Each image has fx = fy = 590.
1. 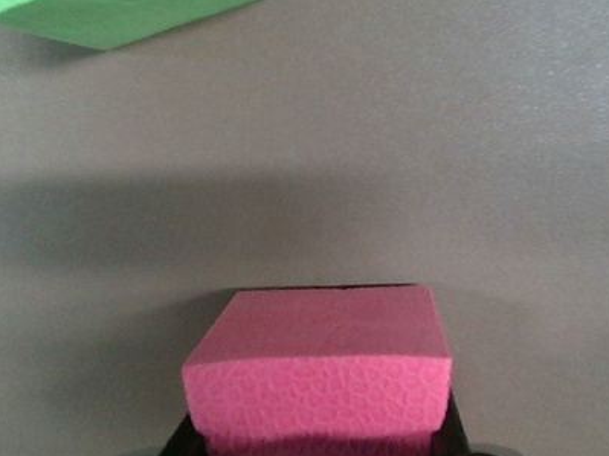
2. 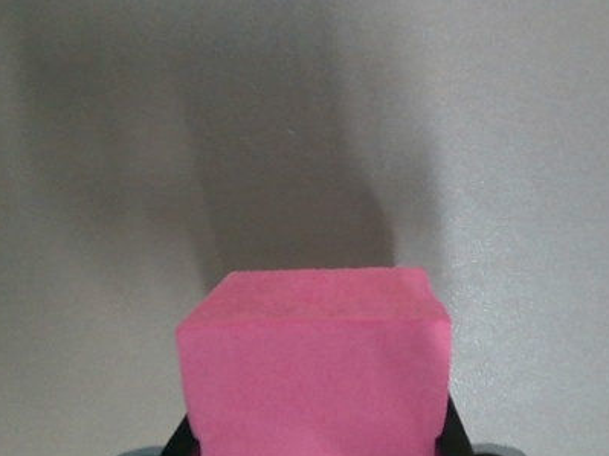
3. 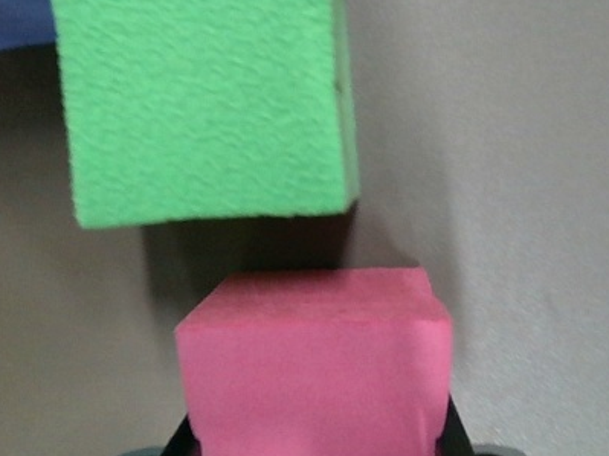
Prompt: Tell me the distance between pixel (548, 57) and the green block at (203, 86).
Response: 11.2cm

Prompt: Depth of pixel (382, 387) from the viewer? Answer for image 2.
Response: 12.2cm

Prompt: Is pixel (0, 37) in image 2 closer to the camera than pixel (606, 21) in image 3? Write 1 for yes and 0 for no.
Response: 0

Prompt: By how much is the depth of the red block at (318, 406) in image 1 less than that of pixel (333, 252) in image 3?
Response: 6.0cm

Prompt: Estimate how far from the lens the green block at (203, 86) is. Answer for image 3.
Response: 12.6cm

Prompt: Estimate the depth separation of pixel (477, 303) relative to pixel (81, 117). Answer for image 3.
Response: 5.6cm

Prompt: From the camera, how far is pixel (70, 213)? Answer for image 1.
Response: 21.0cm

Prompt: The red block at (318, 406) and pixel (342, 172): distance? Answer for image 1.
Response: 8.7cm

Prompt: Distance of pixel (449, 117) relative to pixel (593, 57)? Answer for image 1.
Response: 4.9cm

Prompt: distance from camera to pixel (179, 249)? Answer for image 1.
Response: 20.6cm

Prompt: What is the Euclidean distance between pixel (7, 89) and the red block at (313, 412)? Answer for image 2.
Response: 16.9cm

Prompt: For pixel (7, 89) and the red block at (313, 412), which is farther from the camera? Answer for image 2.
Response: Pixel (7, 89)

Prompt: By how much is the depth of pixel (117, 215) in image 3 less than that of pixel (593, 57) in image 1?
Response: 4.4cm

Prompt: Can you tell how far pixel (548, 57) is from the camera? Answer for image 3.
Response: 17.6cm

